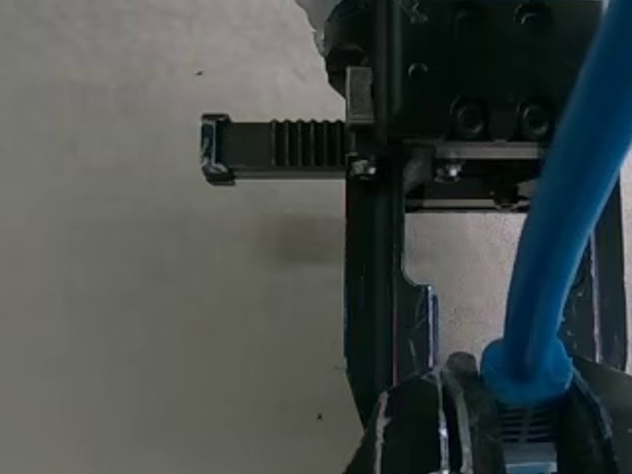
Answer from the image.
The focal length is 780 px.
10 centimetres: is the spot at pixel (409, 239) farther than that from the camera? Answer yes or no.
yes
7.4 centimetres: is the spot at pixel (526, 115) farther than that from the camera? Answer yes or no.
yes
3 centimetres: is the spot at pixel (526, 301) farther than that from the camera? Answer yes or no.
yes
